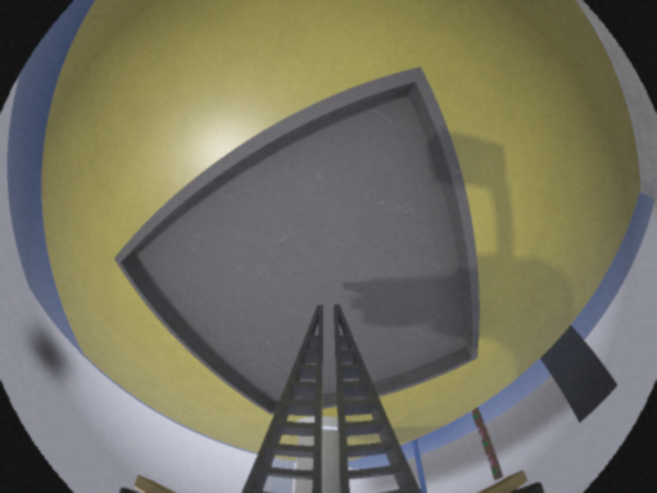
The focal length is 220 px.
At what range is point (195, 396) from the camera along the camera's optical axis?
25.9 centimetres

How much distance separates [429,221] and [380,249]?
3.7 centimetres

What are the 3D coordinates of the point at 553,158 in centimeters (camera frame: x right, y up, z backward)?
(19.6, 7.6, -10.7)

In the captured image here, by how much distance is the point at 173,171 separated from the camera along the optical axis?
12.0 centimetres

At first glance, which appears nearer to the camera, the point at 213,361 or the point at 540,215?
the point at 540,215

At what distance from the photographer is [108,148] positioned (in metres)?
0.106

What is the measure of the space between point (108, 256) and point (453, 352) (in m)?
0.384

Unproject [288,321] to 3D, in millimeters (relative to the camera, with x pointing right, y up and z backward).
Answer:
(-33, -60, -168)

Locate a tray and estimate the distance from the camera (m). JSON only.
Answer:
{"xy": [321, 240], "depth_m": 0.138}

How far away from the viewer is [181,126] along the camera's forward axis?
107 millimetres

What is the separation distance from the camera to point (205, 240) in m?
0.138

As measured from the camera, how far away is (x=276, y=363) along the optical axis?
0.194m

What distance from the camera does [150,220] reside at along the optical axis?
11.3cm

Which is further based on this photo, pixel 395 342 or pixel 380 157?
pixel 395 342

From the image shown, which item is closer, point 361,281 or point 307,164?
point 307,164

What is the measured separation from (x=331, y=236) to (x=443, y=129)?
0.091 metres

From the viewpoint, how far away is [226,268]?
0.485 feet

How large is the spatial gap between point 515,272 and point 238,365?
0.296 m
